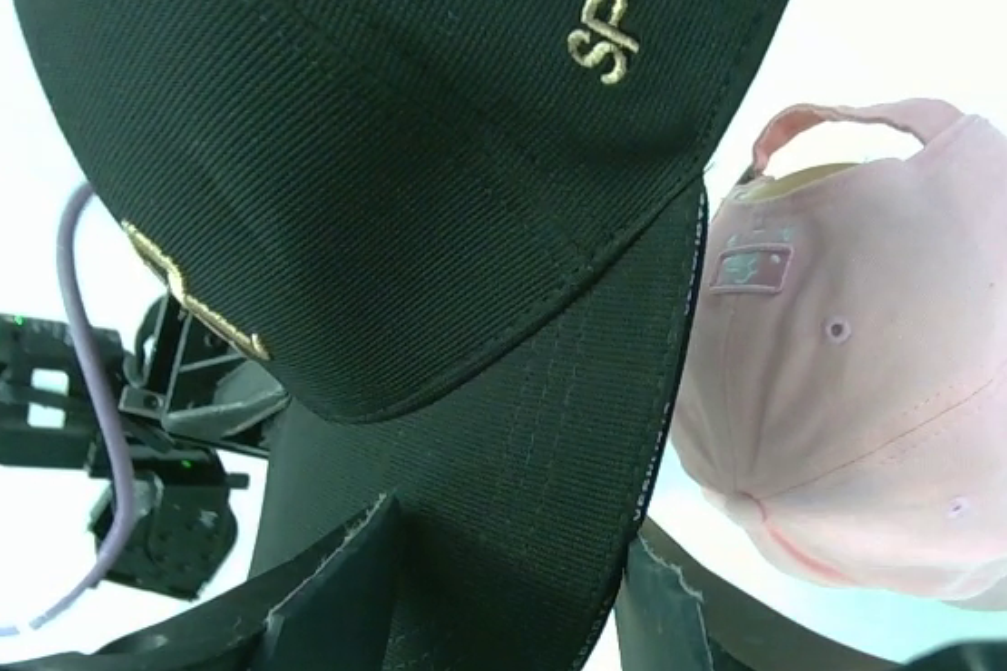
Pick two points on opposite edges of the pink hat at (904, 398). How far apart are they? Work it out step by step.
True span ≈ 16.8 cm
Endpoints: (876, 589), (948, 104)
Span in the image = √((948 − 876)² + (589 − 104)²) = 490 px
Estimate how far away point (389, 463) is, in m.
0.15
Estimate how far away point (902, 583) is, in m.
0.25
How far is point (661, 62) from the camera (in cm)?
10.6
